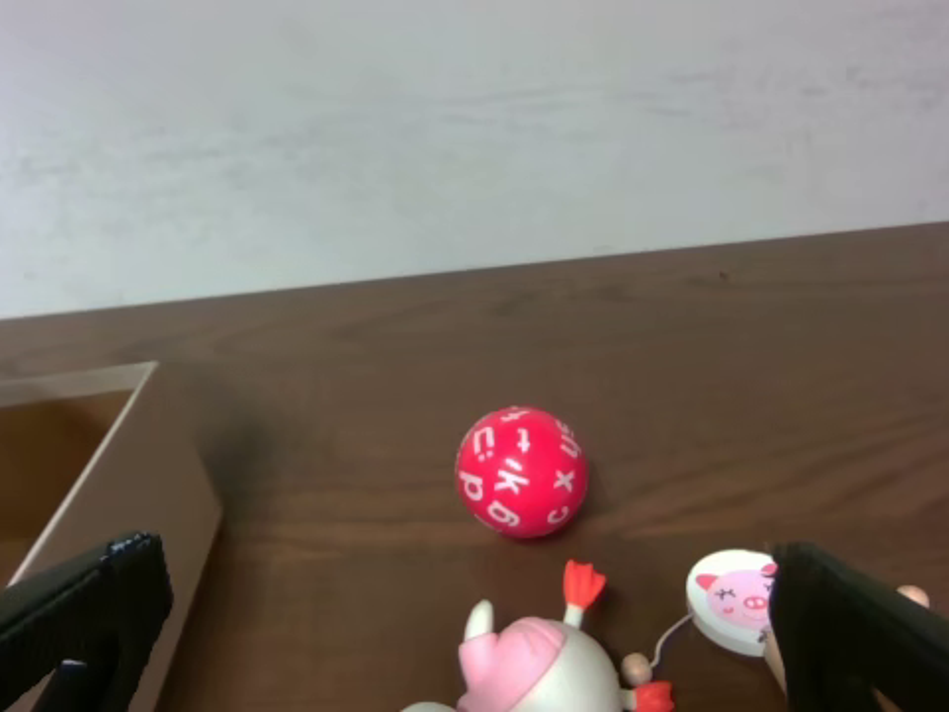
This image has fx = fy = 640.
the red ball aperture needed - 0.059m
the red ball distance to camera - 0.284m
